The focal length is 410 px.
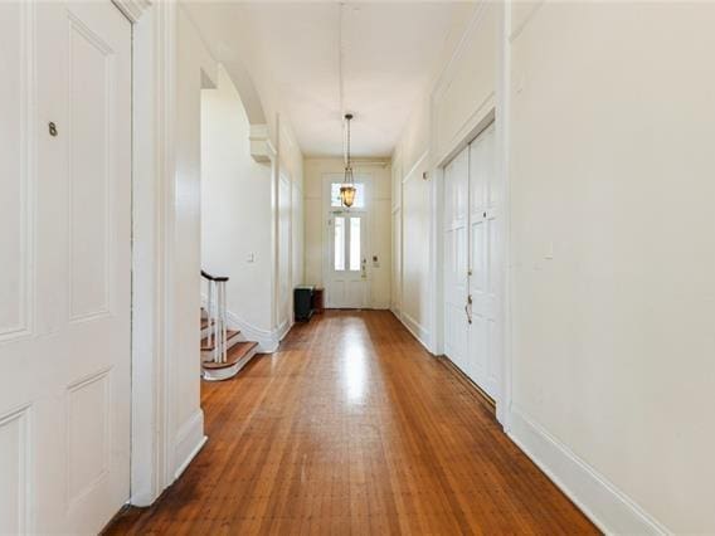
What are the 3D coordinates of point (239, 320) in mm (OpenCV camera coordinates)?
(-1552, 687, 5351)

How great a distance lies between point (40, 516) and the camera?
1.33m

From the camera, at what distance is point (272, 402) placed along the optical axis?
3.39 m

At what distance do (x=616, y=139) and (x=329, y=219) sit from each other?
26.6 feet

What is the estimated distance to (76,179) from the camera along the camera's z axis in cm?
150

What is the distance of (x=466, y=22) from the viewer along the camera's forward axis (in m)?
3.60

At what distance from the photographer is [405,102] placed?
20.0ft

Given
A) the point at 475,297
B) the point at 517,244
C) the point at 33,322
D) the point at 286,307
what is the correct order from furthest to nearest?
the point at 286,307 → the point at 475,297 → the point at 517,244 → the point at 33,322

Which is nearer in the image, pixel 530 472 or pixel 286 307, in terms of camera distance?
pixel 530 472

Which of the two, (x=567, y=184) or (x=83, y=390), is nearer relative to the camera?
(x=83, y=390)

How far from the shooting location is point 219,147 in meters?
5.37

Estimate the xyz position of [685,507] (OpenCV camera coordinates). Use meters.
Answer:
(1.10, 0.80, 1.38)

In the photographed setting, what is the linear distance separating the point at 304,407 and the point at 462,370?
1823 mm

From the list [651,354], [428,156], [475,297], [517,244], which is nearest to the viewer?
[651,354]

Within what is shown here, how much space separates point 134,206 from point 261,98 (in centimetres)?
300

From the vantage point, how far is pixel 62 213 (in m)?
1.42

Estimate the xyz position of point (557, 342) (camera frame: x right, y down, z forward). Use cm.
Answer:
(105, 40, 217)

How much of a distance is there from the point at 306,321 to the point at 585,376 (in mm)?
6337

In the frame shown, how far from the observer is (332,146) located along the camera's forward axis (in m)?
8.52

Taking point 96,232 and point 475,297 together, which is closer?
point 96,232

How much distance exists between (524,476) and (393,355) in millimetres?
2942

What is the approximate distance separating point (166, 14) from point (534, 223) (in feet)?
7.37

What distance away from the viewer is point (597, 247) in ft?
6.05
